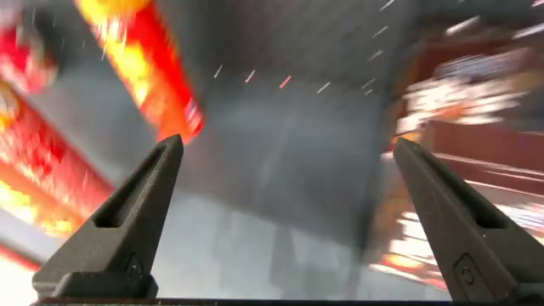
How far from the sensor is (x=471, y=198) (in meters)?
0.084

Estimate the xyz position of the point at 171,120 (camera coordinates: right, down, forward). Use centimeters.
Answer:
(-12.3, -4.0, 34.2)

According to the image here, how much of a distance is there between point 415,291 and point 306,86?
0.287 m

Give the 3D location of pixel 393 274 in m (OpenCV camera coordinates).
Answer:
(0.108, 0.108, 0.246)

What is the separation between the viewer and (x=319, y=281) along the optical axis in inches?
9.83

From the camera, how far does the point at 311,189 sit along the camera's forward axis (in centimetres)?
31.8

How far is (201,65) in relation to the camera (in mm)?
442

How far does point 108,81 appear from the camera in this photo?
48.6cm

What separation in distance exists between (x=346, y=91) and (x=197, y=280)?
1.003 feet

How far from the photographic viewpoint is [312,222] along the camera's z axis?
290 millimetres

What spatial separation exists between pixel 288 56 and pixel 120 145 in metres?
0.274

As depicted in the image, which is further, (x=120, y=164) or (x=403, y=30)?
(x=120, y=164)

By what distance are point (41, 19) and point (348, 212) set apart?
1.918ft

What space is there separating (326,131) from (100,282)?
1.118ft

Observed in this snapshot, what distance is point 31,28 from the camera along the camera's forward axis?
463 mm

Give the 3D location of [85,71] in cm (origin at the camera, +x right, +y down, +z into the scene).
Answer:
(-33.3, -14.4, 49.5)

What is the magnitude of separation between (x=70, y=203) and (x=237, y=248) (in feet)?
0.493

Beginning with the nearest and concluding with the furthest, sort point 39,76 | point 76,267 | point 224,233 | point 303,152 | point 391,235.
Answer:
point 76,267 < point 391,235 < point 224,233 < point 303,152 < point 39,76

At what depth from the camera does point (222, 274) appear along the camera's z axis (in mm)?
263

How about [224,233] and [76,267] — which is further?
[224,233]

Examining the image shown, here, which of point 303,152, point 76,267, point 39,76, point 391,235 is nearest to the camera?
point 76,267

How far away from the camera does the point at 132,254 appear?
7.5cm

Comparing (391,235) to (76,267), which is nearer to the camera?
(76,267)
